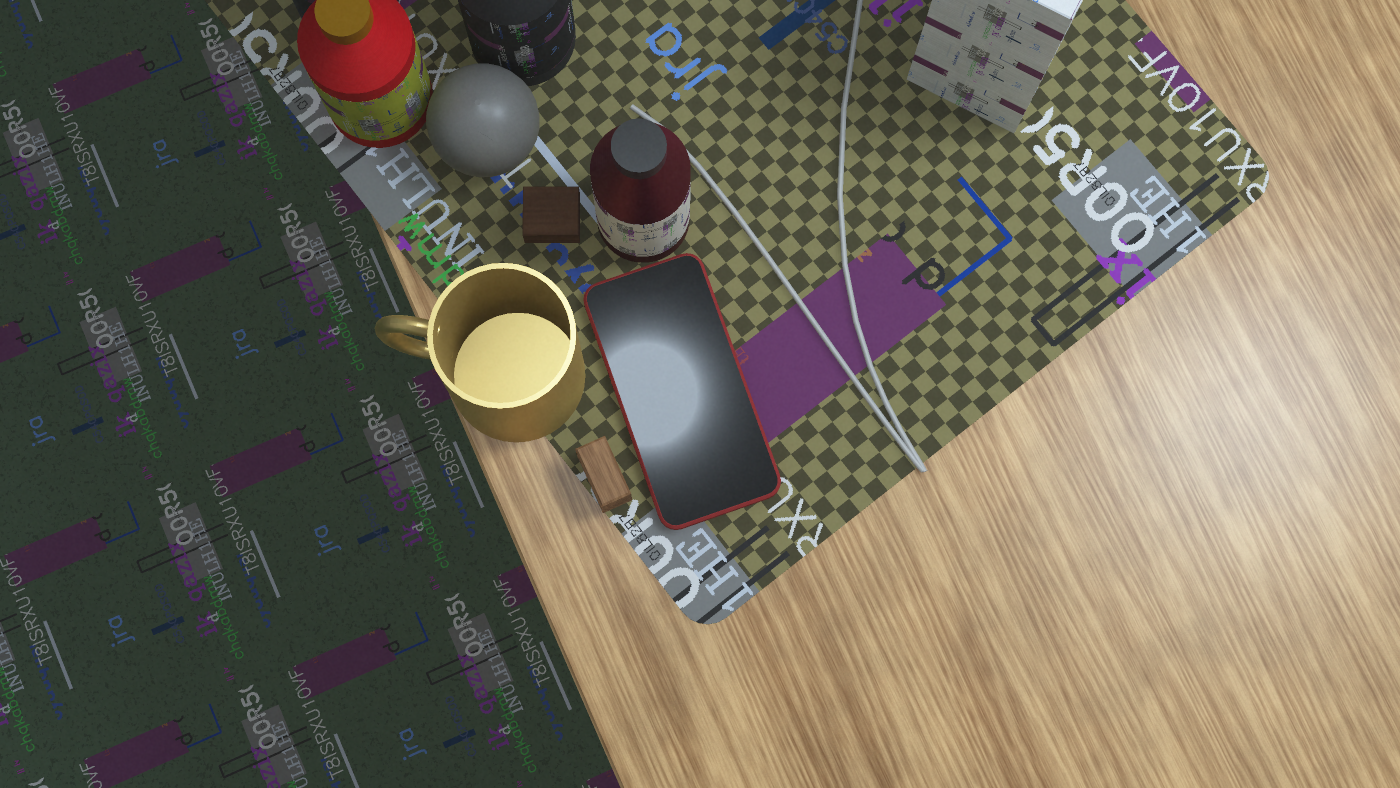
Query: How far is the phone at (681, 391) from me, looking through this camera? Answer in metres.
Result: Estimated at 1.23 m.
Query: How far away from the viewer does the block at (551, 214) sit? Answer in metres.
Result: The depth is 1.24 m.
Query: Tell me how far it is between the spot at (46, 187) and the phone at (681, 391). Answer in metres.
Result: ~0.95 m
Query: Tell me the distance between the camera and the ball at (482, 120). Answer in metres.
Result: Maybe 1.20 m.
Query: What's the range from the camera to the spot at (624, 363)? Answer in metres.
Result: It's roughly 1.23 m from the lens.
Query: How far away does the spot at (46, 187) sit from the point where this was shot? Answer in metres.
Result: I'd estimate 1.94 m.
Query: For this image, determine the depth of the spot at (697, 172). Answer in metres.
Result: Roughly 1.26 m.
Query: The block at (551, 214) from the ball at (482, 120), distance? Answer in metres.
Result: It's about 0.07 m.
